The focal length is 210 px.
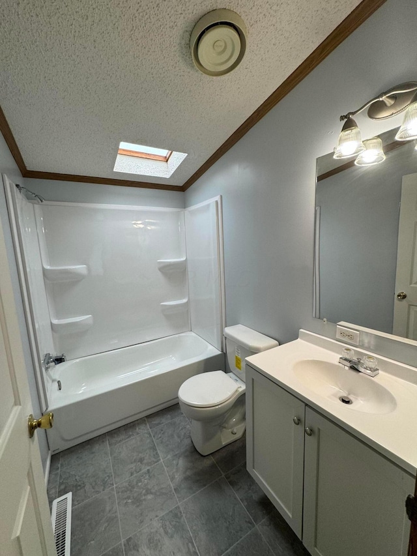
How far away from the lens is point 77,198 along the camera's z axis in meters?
2.30

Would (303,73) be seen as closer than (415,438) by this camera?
No

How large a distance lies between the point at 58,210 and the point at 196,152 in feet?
5.03

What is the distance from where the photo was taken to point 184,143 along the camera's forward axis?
1783 mm

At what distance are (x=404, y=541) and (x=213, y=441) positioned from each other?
121 centimetres

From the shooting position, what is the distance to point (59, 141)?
5.35 feet

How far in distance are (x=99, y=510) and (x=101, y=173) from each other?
2.71 metres

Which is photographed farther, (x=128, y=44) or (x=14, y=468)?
(x=128, y=44)

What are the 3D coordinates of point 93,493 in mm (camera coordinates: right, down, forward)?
(-739, 1382, 1363)

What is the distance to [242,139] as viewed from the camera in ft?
5.61

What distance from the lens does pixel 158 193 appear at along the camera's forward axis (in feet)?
8.86

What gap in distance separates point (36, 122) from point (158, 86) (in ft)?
2.86

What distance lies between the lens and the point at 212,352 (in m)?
2.31

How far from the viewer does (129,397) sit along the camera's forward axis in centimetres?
190

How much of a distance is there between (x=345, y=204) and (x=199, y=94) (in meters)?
1.06

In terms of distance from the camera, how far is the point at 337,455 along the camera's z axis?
2.54 ft

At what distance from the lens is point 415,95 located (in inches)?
32.8

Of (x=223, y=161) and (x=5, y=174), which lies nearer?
(x=5, y=174)

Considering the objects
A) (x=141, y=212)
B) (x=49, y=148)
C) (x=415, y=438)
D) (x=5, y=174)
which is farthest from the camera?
(x=141, y=212)

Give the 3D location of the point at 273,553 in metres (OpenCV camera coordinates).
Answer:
(0.32, 1.36, 1.05)

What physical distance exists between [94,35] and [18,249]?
133 centimetres

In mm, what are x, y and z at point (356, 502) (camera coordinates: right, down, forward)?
(507, 772, 729)

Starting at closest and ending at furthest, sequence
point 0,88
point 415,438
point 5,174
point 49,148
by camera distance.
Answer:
1. point 415,438
2. point 0,88
3. point 5,174
4. point 49,148
